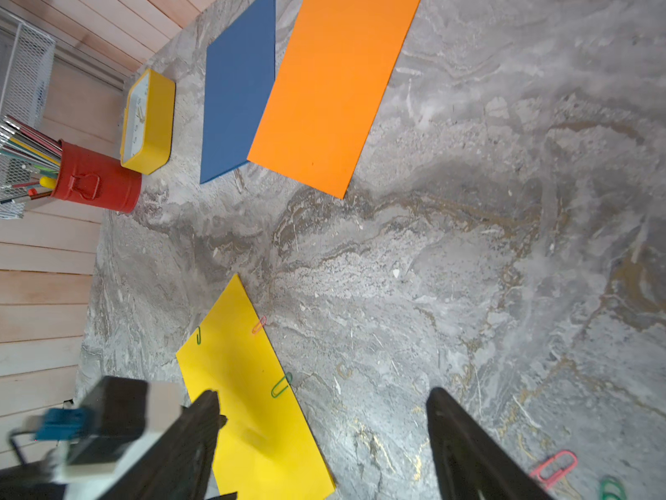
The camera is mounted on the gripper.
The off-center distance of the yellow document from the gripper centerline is 56 mm to the left.
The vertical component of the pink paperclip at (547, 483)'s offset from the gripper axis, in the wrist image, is 85 mm down.
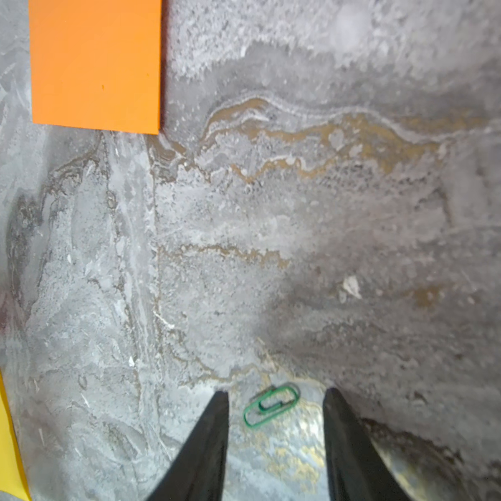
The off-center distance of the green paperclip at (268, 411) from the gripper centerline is 5 mm to the left.
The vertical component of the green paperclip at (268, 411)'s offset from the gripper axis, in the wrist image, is 18 mm down.
